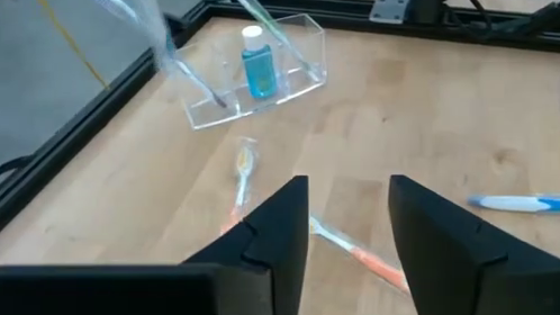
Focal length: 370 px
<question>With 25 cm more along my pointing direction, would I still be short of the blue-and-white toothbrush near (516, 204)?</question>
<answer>Nope.</answer>
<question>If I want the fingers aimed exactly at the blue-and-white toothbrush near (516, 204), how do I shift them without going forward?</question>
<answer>For the TCP to aim directly at the blue-and-white toothbrush near (516, 204), the required in-plane correction is 17.6 cm to the right and 12.7 cm down.</answer>
